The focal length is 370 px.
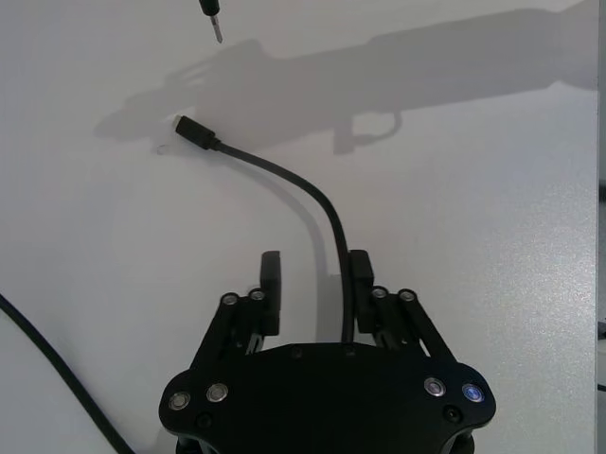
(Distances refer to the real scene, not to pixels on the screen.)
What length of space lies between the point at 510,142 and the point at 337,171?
111 millimetres

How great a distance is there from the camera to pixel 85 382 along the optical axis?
193 millimetres

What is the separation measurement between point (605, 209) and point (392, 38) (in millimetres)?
192

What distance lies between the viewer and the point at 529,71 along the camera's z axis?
0.848ft

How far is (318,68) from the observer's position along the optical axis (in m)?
0.288

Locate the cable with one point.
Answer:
(312,194)

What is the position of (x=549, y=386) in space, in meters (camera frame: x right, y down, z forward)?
(0.115, 0.073, 0.171)

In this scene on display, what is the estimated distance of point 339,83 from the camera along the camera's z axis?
0.277m

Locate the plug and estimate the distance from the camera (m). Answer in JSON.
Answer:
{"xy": [191, 130], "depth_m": 0.248}

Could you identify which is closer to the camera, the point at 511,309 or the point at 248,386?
the point at 248,386

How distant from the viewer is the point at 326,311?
0.651 feet

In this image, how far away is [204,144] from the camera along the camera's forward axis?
0.245 metres

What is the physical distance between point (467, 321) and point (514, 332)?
0.074 ft

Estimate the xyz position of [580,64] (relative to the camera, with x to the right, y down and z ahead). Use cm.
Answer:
(19.2, -11.3, 25.4)

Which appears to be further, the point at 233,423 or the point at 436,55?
the point at 436,55

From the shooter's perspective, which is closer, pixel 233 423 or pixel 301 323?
pixel 233 423

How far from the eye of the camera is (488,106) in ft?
0.817

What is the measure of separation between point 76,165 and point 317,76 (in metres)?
0.190

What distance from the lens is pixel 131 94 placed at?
0.980 ft
